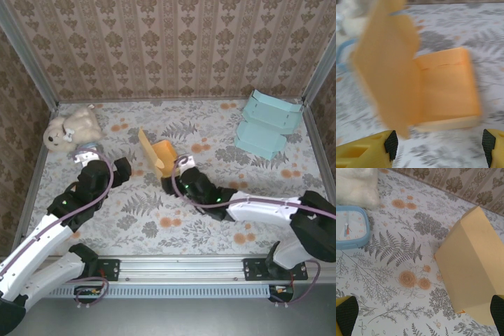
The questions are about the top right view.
**Question:** Is the gap between the fingertips and the open box at (446, 92) smaller than 38 centimetres? Answer yes or no.
**Answer:** Yes.

